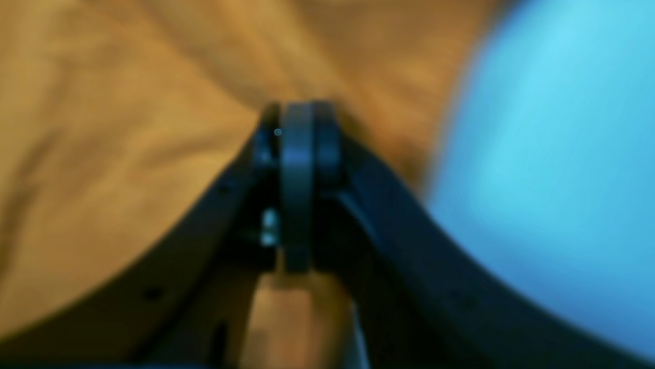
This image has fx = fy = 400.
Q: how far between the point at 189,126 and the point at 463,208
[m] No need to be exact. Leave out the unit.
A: 0.10
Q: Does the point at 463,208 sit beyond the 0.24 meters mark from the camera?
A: no
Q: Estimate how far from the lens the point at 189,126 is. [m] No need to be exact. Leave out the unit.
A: 0.14
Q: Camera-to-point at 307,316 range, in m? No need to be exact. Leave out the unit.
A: 0.13
